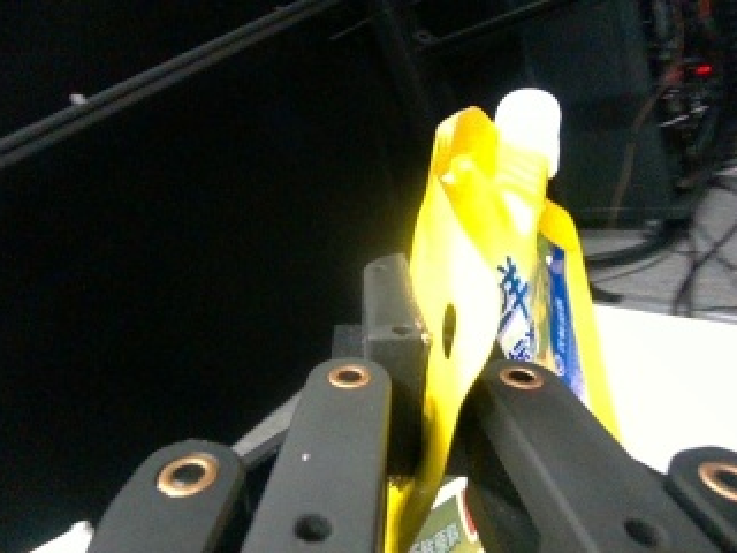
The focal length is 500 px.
<question>Please tell me the depth of pixel (x=401, y=309) as seen from the camera.
(1) 14.6 centimetres (2) 3.3 centimetres (3) 8.9 centimetres (4) 5.4 centimetres</question>
<answer>3</answer>
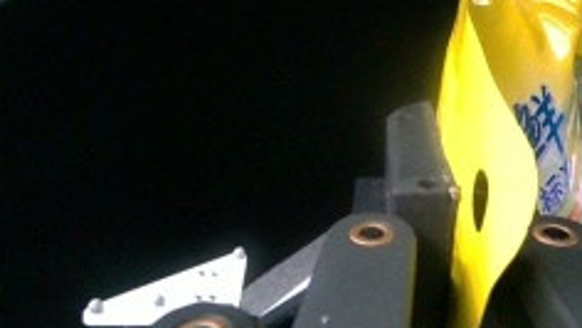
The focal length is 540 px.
<question>Please tell me the depth of pixel (x=430, y=240) as seen from the camera.
(1) 12.6 centimetres (2) 8.1 centimetres</question>
<answer>2</answer>
